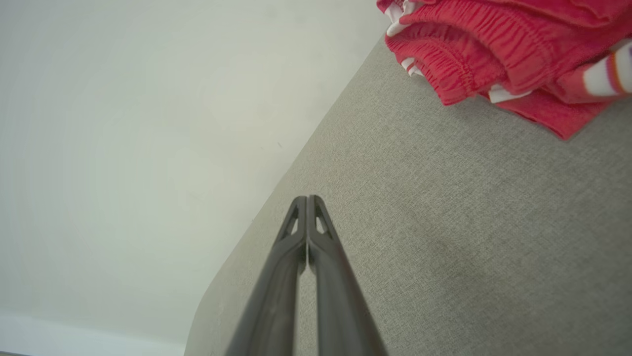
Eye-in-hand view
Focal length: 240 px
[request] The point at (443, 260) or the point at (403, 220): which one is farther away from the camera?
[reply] the point at (403, 220)
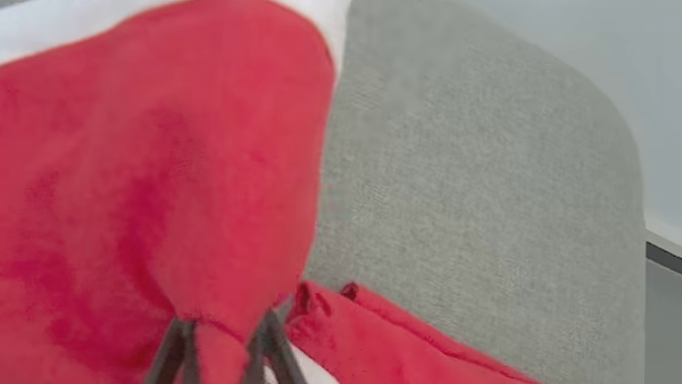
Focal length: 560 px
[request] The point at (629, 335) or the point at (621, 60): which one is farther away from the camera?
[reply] the point at (621, 60)
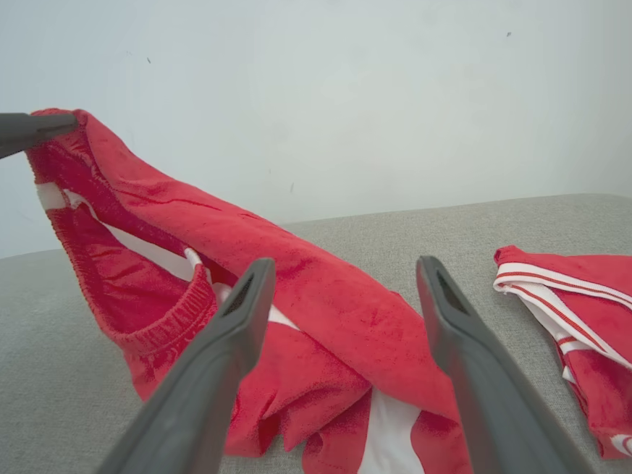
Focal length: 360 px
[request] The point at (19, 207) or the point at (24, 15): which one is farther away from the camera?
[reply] the point at (19, 207)
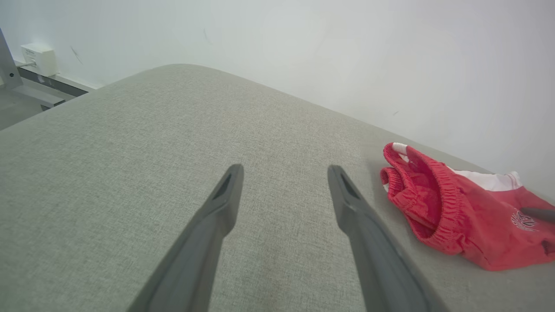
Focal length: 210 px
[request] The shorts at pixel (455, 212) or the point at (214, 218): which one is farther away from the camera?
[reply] the shorts at pixel (455, 212)
